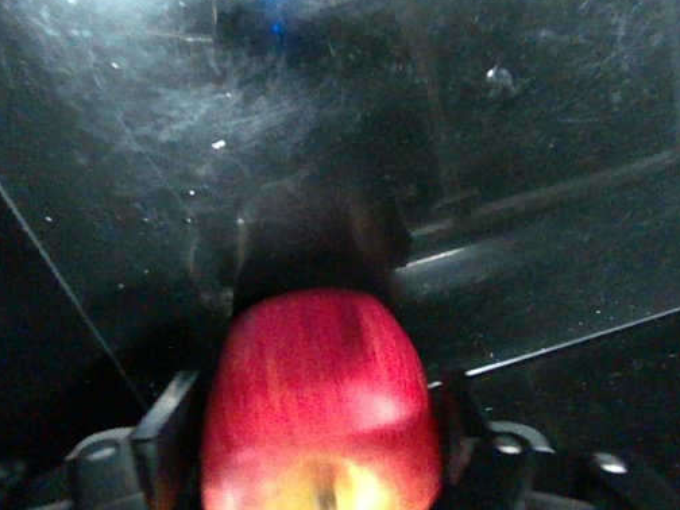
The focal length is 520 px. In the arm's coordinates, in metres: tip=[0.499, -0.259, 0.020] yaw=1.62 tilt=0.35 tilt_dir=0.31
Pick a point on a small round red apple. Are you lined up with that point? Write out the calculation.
Small round red apple: pixel (320, 402)
Going straight down, the gripper lands at: (320, 335)
Offset right in the picture ≈ -0.001 m
Offset up in the picture ≈ 0.026 m (measured in the arm's xy plane; from this camera angle, the point appears below the landing spot)
Picture right, in the arm's axes = (cos(yaw), sin(yaw)) = (cos(1.62), sin(1.62)) = (-0.049, 0.999)
Picture up, in the arm's axes = (-sin(yaw), cos(yaw)) = (-0.999, -0.049)
Move = offset right · picture right + offset up · picture up = -0.001 · (-0.049, 0.999) + 0.026 · (-0.999, -0.049) = (-0.026, -0.002) m
Target = tip + move = (0.499, -0.259) + (-0.026, -0.002) = (0.473, -0.261) m
Distance to move = √((-0.026)² + (-0.002)²) = 0.026 m
Lined up (within 0.02 m)? 0.026 ≥ 0.02, so no
